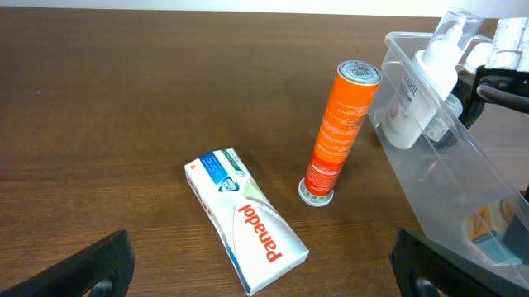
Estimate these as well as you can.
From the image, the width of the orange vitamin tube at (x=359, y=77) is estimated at 1.0 in.
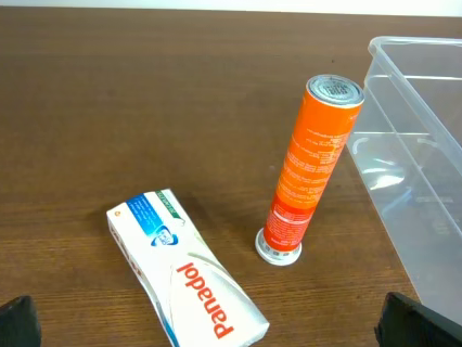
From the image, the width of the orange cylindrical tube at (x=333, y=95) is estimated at 1.0 in.
